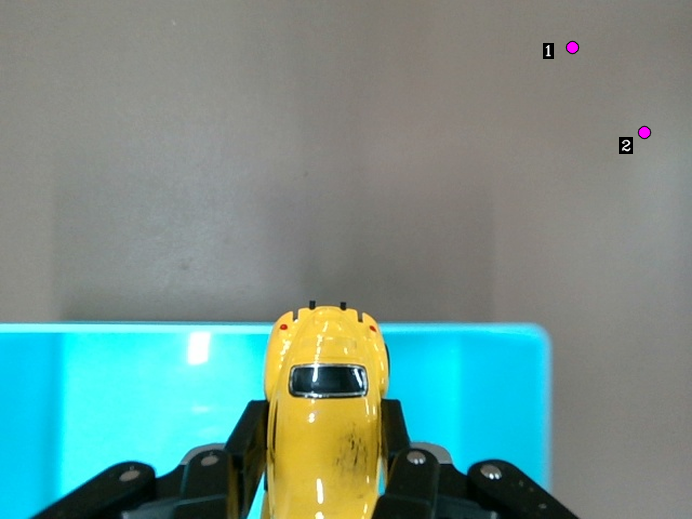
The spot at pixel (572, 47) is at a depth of 35.9 cm.
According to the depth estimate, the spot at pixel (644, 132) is 36.9 cm from the camera.
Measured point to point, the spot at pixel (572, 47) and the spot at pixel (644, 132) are 10.0 cm apart.
